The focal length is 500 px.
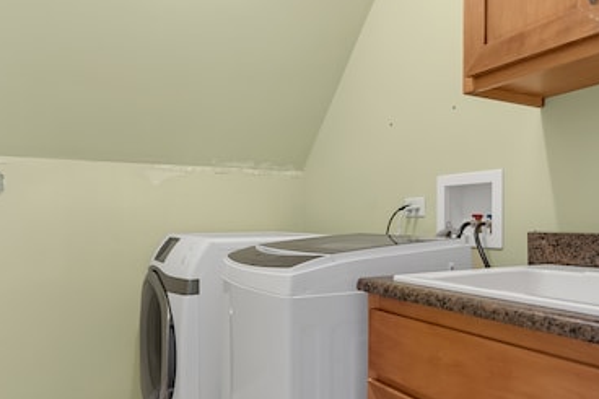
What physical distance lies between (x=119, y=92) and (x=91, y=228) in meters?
0.67

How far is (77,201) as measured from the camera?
2.42m

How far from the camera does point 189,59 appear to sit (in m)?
2.28

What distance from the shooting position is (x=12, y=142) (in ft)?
7.47

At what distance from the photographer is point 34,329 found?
231cm

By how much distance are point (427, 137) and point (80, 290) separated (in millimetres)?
1748

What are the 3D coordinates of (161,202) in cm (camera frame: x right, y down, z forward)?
(-70, 2, 258)

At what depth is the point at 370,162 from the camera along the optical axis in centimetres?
231

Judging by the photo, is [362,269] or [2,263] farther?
[2,263]

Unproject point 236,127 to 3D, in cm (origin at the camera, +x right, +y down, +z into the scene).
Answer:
(-32, -36, 261)

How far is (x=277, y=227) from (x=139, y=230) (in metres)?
0.76

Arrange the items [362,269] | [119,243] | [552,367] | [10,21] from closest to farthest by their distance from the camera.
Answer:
1. [552,367]
2. [362,269]
3. [10,21]
4. [119,243]

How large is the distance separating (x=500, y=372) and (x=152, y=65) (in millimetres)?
1951

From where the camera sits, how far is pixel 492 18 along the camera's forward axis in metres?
1.26

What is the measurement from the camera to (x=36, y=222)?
2.33 meters

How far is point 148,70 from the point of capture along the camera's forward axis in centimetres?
226

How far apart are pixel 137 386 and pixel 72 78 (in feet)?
4.88

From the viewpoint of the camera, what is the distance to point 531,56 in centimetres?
117

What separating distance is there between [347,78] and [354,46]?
0.16 m

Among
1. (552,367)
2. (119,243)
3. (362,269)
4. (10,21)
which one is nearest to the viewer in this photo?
(552,367)

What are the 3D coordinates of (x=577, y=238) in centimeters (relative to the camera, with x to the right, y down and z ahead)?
(76, 11, 133)

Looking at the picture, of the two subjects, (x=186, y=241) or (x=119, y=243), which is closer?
(x=186, y=241)

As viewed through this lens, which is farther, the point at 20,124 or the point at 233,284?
the point at 20,124
